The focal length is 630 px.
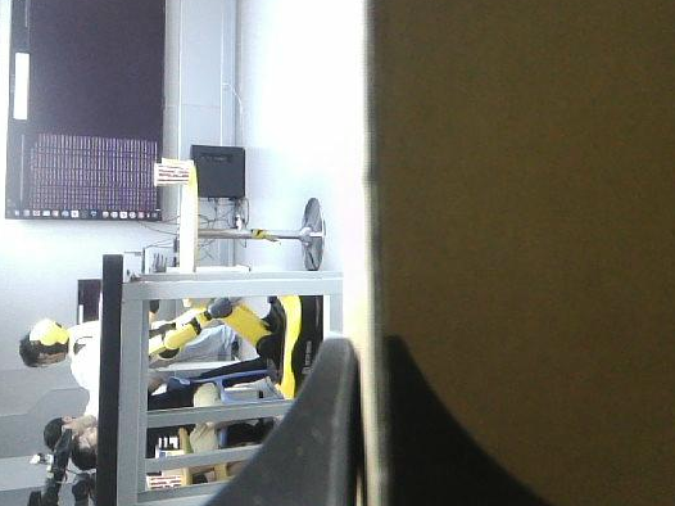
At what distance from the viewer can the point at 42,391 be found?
17.239ft

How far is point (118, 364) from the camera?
64.18 inches

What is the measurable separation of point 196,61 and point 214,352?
2576 millimetres

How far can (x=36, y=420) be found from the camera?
17.010ft

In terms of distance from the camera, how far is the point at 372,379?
100 millimetres

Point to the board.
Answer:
[570, 198]

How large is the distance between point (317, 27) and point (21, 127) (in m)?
2.903

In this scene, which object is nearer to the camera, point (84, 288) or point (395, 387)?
point (395, 387)

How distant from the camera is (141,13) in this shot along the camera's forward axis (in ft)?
17.806

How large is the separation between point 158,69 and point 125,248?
5.109ft

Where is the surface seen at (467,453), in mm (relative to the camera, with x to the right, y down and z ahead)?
(16, 25, 79)

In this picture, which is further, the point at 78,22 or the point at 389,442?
the point at 78,22

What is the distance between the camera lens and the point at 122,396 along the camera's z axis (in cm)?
170.0

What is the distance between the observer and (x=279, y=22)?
4426mm

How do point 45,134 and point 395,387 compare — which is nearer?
point 395,387

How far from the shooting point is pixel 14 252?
523.9cm

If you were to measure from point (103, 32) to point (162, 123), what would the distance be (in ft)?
2.896

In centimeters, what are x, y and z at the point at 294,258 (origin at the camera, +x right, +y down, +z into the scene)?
(-26.8, 3.5, 398.8)
